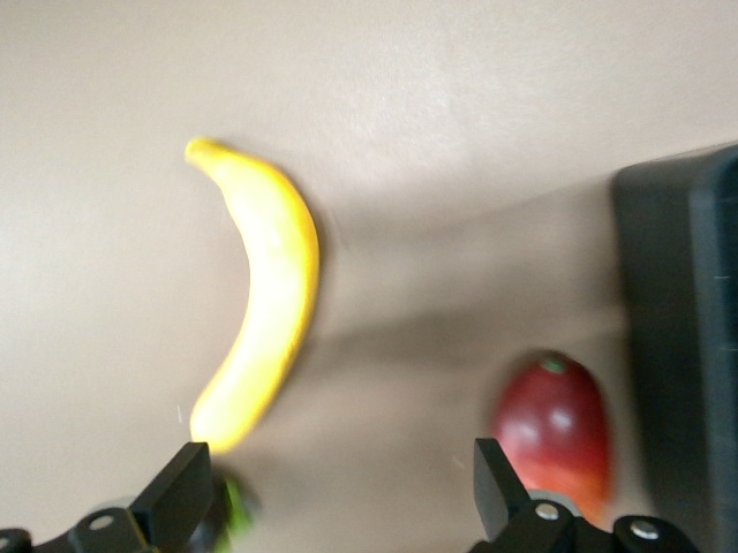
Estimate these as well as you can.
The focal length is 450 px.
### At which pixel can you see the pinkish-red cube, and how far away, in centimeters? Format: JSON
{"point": null, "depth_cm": null}

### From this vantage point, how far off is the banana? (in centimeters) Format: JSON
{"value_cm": 24.1}

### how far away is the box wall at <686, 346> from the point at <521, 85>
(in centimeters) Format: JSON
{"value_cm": 14.7}

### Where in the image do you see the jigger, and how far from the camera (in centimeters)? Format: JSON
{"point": null, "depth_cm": null}

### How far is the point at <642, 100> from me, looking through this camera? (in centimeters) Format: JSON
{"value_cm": 22.7}

